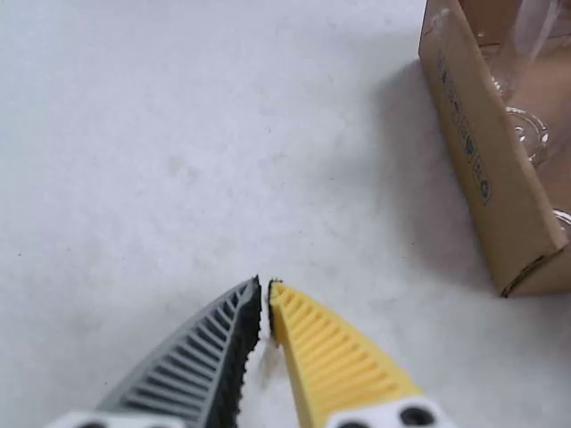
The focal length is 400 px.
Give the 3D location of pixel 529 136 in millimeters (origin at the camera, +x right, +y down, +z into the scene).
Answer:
(120, -39, 199)

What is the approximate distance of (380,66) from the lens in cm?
23.8

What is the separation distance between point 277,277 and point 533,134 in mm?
145

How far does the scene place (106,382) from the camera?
166 mm

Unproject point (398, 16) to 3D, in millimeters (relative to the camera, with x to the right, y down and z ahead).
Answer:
(71, -126, 258)

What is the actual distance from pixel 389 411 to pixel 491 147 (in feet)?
0.398

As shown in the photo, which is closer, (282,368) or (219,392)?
(219,392)

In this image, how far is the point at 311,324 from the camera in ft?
0.366

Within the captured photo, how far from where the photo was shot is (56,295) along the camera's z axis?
0.187 meters

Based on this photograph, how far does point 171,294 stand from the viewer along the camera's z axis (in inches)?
7.18

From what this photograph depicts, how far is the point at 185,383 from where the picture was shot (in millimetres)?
89

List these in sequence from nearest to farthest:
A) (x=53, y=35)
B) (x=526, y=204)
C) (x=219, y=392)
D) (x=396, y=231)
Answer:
(x=219, y=392)
(x=526, y=204)
(x=396, y=231)
(x=53, y=35)

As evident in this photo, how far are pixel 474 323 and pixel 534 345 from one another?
23 mm

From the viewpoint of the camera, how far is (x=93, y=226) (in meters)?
0.203

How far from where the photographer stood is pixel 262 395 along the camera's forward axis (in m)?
0.158

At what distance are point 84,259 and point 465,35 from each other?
0.202 m

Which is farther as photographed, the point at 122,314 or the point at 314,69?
the point at 314,69

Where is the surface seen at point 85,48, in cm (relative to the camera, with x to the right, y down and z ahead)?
(-13.5, -11.2, 27.2)

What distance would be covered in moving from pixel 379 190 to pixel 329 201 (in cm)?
2.5

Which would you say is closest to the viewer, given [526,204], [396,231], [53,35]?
[526,204]

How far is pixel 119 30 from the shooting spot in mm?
278
